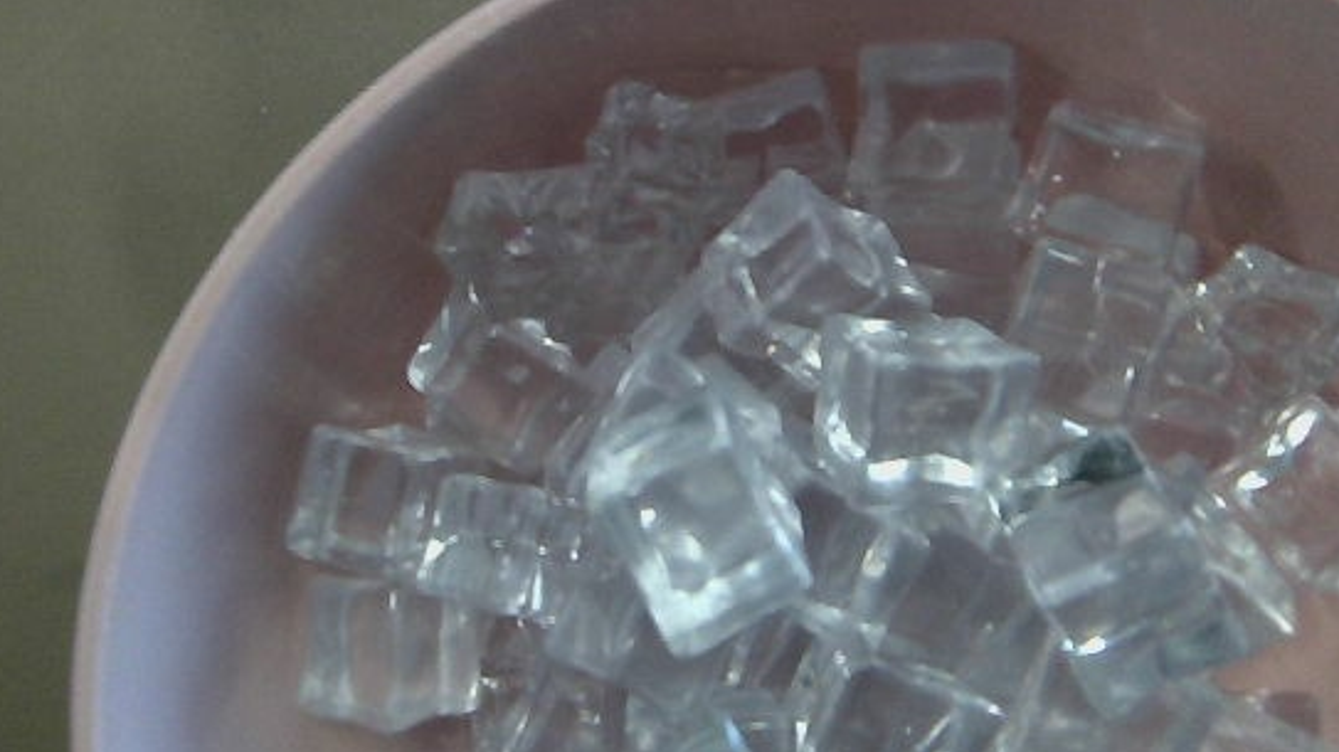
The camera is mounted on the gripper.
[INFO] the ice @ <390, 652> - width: 28 millimeters
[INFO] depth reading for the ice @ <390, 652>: 184 millimeters
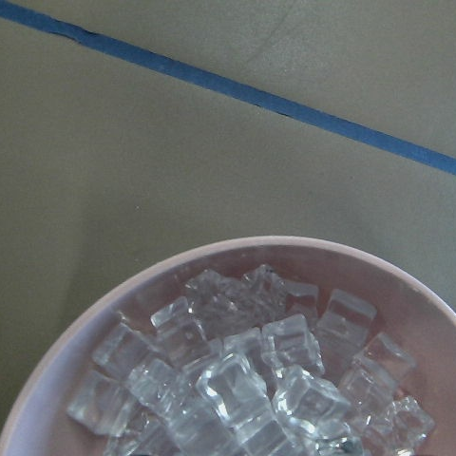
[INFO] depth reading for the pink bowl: 195 millimeters
